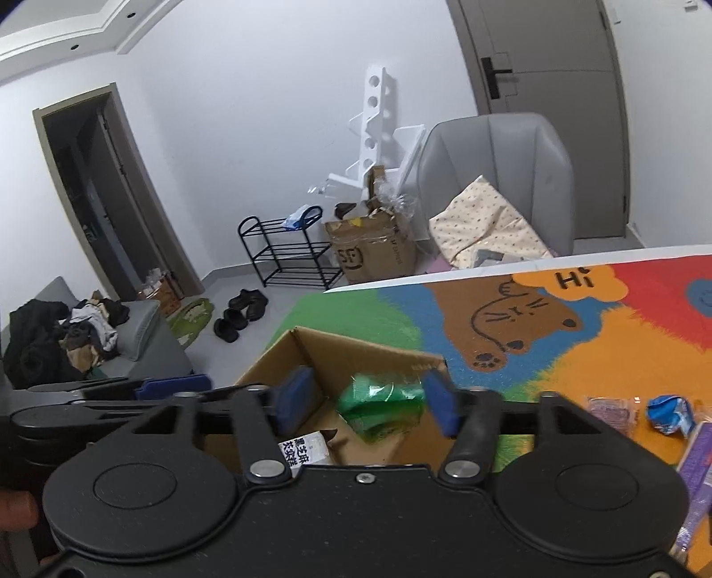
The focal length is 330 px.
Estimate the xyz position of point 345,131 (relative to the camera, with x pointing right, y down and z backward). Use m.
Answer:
(-0.116, -0.935, -1.768)

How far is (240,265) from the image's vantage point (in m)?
2.653

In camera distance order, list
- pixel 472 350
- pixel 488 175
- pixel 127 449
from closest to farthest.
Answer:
1. pixel 127 449
2. pixel 472 350
3. pixel 488 175

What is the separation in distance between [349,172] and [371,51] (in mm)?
721

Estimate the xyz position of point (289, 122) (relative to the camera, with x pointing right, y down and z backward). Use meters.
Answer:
(-0.468, -1.049, -1.818)

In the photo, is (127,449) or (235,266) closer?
(127,449)

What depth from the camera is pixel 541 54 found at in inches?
47.53

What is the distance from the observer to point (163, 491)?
43 mm

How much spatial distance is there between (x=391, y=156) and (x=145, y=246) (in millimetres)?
2261

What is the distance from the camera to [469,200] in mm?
918

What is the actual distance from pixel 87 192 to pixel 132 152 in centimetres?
87.7

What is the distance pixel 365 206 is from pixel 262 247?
1.041 metres

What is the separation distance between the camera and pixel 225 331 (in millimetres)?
1954

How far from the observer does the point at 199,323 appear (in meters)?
2.220

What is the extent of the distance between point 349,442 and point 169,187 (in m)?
2.782

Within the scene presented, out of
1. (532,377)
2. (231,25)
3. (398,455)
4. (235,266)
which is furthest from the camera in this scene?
(235,266)

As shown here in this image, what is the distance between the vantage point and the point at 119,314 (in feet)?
4.431

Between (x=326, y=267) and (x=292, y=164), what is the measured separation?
28.13 inches

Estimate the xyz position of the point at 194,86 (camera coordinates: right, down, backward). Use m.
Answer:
(-1.214, -1.459, -1.785)

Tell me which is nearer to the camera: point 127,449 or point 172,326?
point 127,449

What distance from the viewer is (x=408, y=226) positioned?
5.816 ft

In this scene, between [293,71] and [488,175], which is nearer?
[488,175]

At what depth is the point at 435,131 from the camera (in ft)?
3.089
